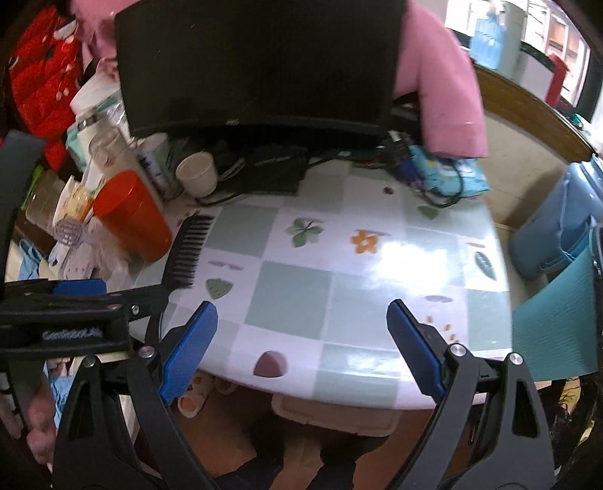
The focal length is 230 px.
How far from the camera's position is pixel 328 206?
1.224 feet

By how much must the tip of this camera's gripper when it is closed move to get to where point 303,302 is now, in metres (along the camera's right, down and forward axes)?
(0.001, 0.041, 0.160)

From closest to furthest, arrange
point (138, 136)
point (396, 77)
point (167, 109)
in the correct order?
1. point (396, 77)
2. point (167, 109)
3. point (138, 136)

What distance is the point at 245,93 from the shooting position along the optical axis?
1.005 ft

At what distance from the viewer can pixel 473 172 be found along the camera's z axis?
1.111 feet

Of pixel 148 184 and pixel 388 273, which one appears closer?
pixel 388 273

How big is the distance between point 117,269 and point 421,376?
1.229 feet

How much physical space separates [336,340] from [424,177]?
11.66 inches

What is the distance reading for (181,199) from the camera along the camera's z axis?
40.6cm

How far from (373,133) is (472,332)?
1.106 ft

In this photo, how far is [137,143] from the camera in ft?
1.252

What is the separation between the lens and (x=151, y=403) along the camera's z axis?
0.147ft

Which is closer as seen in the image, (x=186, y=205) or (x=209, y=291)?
(x=209, y=291)

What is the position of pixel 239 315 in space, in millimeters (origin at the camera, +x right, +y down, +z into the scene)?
(-82, 95, 283)

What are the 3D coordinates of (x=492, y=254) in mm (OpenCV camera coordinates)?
(329, 22, 302)

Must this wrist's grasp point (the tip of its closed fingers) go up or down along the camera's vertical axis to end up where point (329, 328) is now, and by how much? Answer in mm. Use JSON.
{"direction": "down", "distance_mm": 69}

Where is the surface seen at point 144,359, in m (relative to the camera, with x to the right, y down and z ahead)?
(-0.057, 0.042, 0.061)

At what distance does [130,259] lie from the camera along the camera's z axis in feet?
0.995

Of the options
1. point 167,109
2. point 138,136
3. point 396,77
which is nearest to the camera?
point 396,77

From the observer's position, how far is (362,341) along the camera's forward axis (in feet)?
0.840

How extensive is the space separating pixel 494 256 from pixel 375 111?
0.315 m

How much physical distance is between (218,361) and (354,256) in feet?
0.754

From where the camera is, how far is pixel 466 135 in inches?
10.25

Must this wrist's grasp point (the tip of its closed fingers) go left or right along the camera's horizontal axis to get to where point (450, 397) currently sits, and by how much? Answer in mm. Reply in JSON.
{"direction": "right", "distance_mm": 43}

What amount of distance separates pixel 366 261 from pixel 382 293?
0.167 feet

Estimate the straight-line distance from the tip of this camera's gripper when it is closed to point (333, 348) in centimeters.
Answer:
15.8

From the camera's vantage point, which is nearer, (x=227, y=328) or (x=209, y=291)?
(x=227, y=328)
